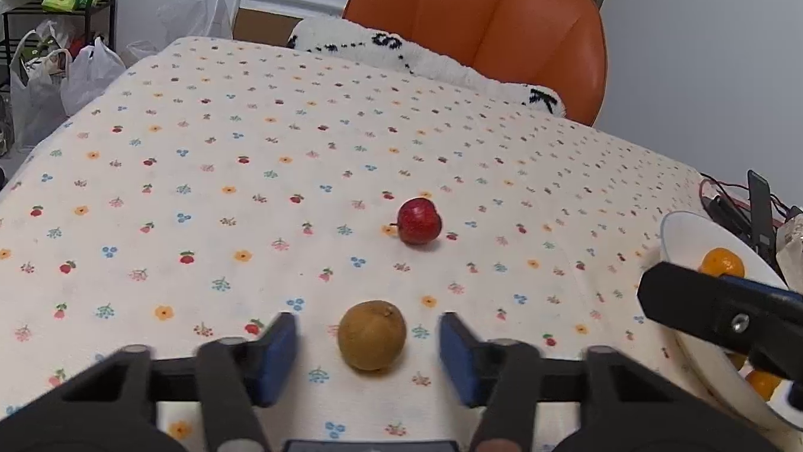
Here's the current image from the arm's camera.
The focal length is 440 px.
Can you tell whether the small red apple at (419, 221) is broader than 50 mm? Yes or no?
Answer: no
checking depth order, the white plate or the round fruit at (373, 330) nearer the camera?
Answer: round fruit
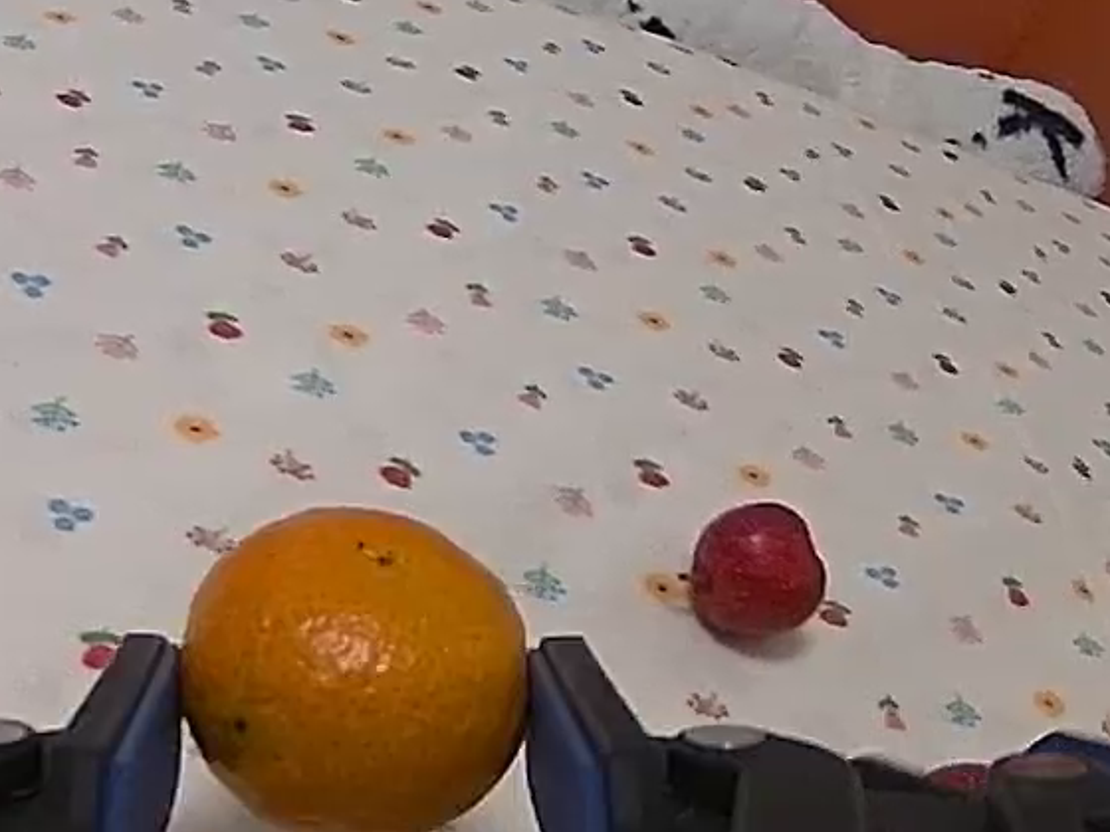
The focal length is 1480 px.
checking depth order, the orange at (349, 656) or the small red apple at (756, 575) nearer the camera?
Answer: orange
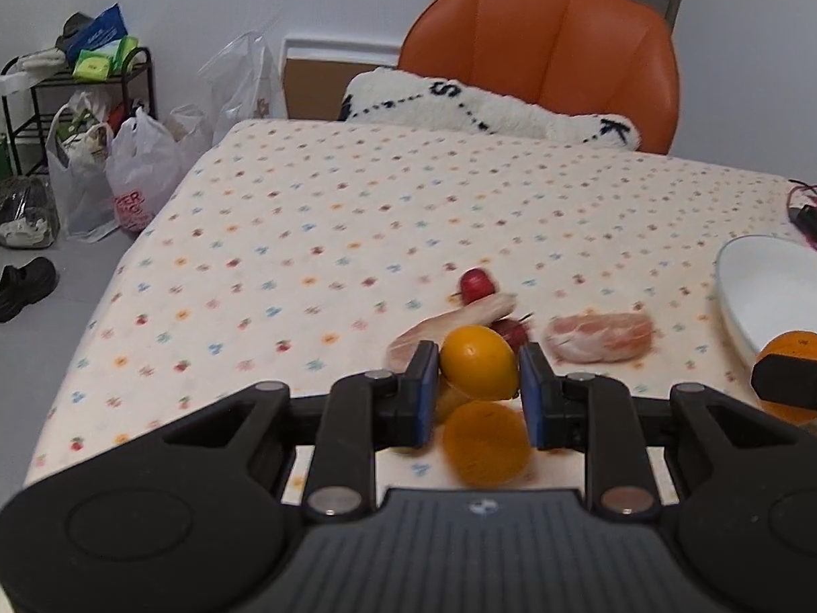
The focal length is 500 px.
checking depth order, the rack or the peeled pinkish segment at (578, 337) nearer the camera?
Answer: peeled pinkish segment
